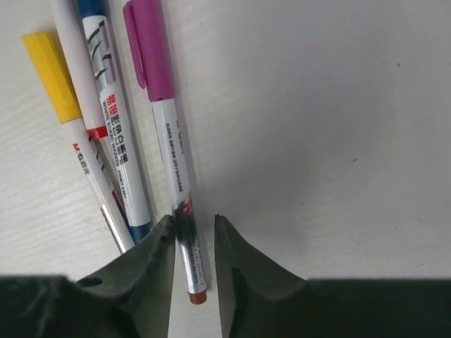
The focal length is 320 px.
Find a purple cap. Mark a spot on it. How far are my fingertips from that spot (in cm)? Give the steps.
Where the fingertips would meet: at (195, 222), depth ≈ 14.9 cm
Purple cap: at (143, 11), depth ≈ 12.1 cm
Forward = object depth − fingertip depth = 12.1 − 14.9 = -2.8 cm
Right of the fingertips ≈ -2.0 cm
Down from the fingertips ≈ -8.4 cm
Total distance = √(forward² + right² + down²) = √((-2.8)² + (-2.0)² + (-8.4)²) = 9.1 cm
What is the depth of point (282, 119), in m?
0.131
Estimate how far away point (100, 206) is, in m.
0.152
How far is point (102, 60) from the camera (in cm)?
13.1
